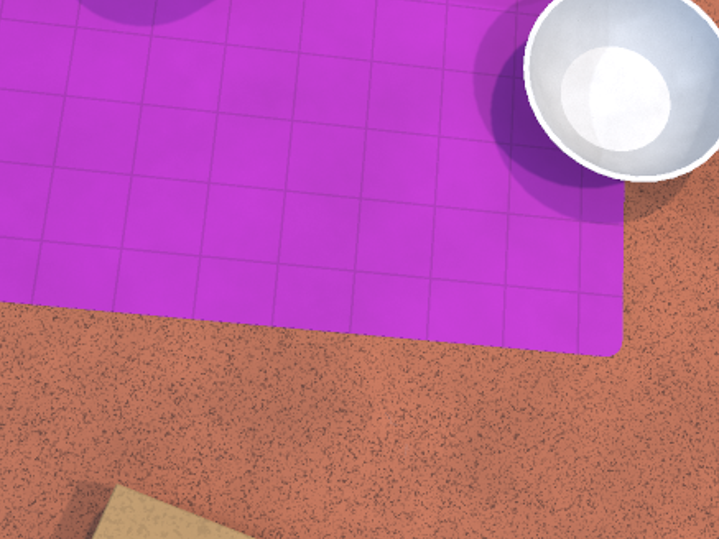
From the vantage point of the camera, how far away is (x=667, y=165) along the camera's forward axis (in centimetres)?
61.4

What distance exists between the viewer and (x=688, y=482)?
0.59 meters

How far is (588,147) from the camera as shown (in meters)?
0.63

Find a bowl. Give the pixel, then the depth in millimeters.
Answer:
[630, 79], 642 millimeters

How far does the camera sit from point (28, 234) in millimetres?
594

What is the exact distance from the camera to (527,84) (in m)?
0.60

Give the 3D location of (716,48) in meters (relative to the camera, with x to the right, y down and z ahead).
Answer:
(0.190, -0.118, 0.624)

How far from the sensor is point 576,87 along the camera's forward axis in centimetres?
63.8

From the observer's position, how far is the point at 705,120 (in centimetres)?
62.4

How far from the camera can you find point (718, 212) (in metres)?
0.63

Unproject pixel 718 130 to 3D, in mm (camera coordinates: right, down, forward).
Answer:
(187, -72, 612)

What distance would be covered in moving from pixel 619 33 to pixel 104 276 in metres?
0.30
